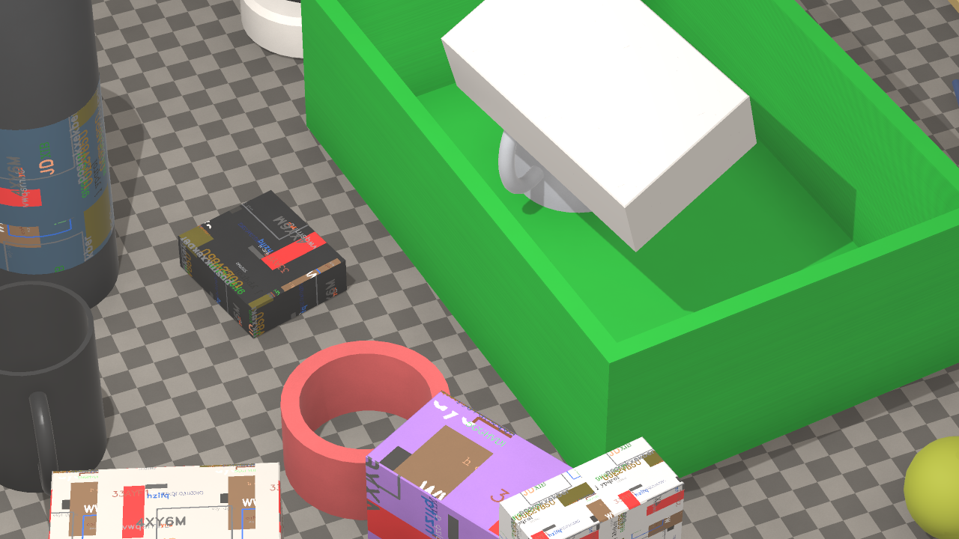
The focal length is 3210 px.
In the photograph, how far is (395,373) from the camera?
186.8 centimetres

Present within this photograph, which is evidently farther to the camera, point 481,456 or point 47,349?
point 47,349

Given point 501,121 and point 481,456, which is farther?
point 501,121

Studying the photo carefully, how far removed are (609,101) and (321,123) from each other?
0.260 metres

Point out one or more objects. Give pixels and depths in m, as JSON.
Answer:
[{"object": "box", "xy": [604, 103], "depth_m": 1.861}]

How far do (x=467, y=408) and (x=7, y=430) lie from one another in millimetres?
263

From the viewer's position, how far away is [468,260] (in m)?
1.897

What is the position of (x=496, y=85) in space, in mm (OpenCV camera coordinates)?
(10, -108, 1876)

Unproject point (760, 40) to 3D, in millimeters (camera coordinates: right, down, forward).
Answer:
(177, -144, 2017)

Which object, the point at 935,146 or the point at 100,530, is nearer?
the point at 100,530

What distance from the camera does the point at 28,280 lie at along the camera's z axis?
1925 millimetres

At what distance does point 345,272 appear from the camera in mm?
1957

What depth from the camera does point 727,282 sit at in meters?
1.971

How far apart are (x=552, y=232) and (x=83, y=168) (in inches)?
12.00

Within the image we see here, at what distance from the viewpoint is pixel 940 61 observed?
6.981ft

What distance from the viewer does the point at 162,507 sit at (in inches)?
68.54

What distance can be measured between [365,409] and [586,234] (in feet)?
0.657

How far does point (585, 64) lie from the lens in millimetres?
1874
